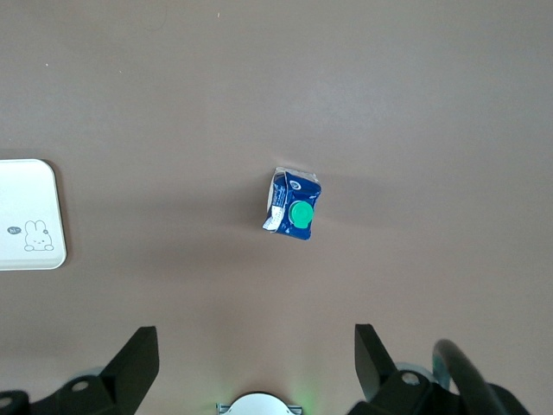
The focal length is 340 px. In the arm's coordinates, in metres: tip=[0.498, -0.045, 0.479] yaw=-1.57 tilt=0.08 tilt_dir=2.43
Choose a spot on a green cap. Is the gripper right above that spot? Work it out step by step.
Green cap: pixel (300, 215)
Going straight down, the gripper lands at: (279, 216)
Offset right in the picture ≈ 0.028 m
Offset up in the picture ≈ 0.001 m
Picture right, in the arm's axes = (cos(yaw), sin(yaw)) = (cos(-1.57), sin(-1.57)) = (0.001, -1.000)
Picture up, in the arm's axes = (-sin(yaw), cos(yaw)) = (1.000, 0.001)
Move = offset right * picture right + offset up * picture up = 0.028 * (0.001, -1.000) + 0.001 * (1.000, 0.001) = (0.001, -0.028) m
New position = tip + move = (0.498, -0.045) + (0.001, -0.028) = (0.499, -0.073) m
Length of the move = sqrt(0.001^2 + (-0.028)^2) = 0.028 m
Lined up (within 0.02 m)? 0.028 >= 0.02, so no
